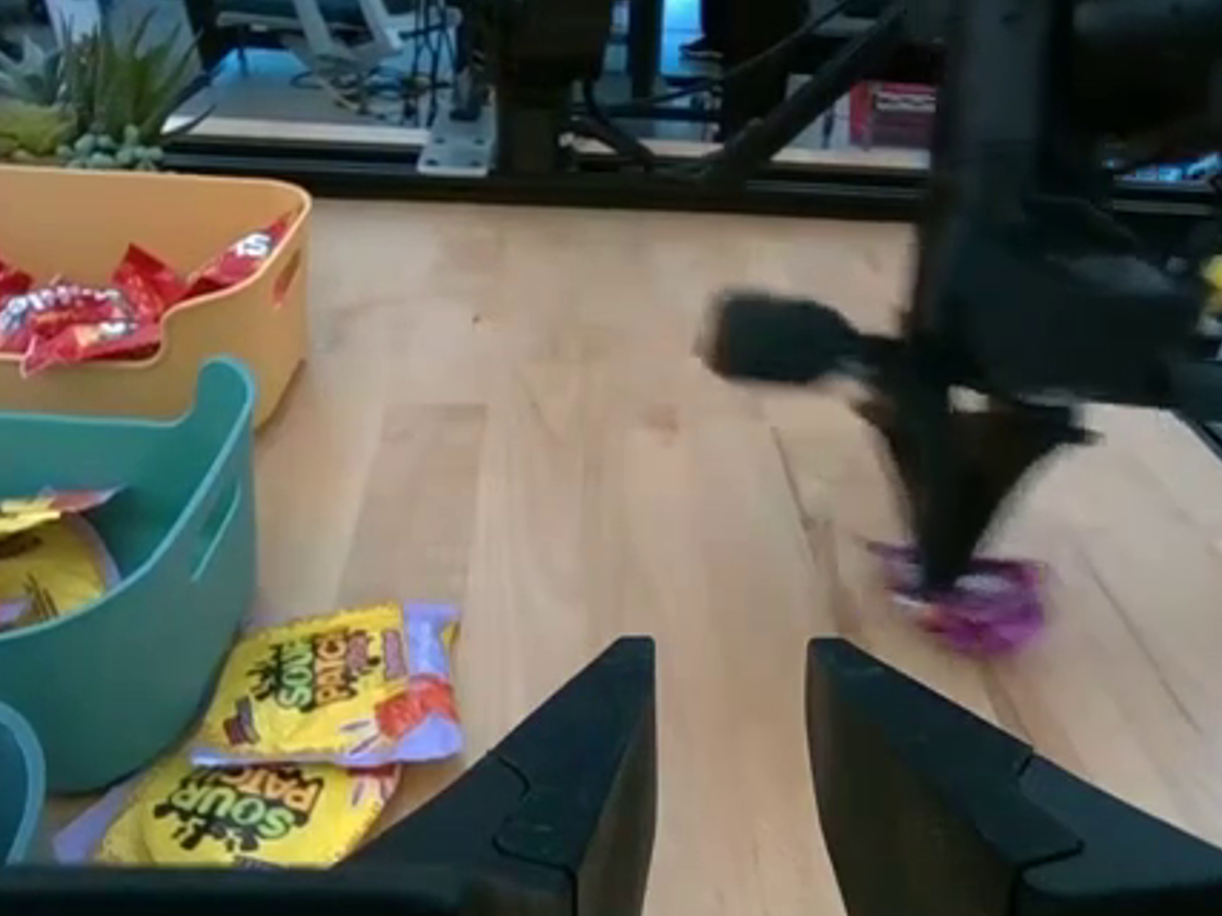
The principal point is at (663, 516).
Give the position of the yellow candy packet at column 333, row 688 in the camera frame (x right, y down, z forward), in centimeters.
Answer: (-10.5, 5.5, 29.5)
